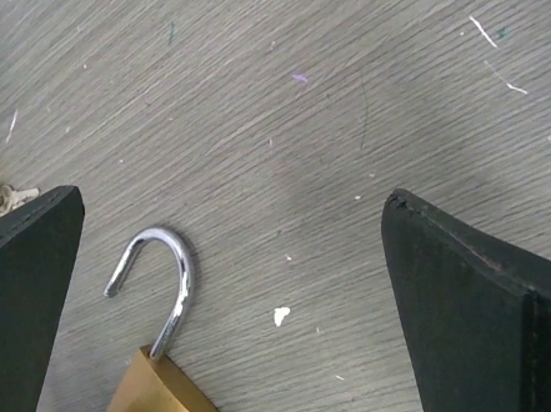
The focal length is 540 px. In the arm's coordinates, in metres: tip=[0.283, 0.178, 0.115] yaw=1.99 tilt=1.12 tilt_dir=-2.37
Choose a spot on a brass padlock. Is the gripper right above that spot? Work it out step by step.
Brass padlock: at (158, 401)
Going straight down, the gripper lands at: (370, 203)
Error right in the image ≈ -0.108 m
Error up in the image ≈ -0.098 m
Image right, in the arm's axes = (cos(yaw), sin(yaw)) = (cos(1.99), sin(1.99)) = (-0.407, 0.913)
Image up, in the arm's axes = (-sin(yaw), cos(yaw)) = (-0.913, -0.407)
Move = error right * image right + error up * image up = -0.108 * (-0.407, 0.913) + (-0.098) * (-0.913, -0.407) = (0.133, -0.059) m
New position = tip + move = (0.283, 0.178) + (0.133, -0.059) = (0.416, 0.119) m
Distance to move = sqrt(0.133^2 + (-0.059)^2) = 0.145 m
Lined up (within 0.02 m)? 0.145 >= 0.02, so no
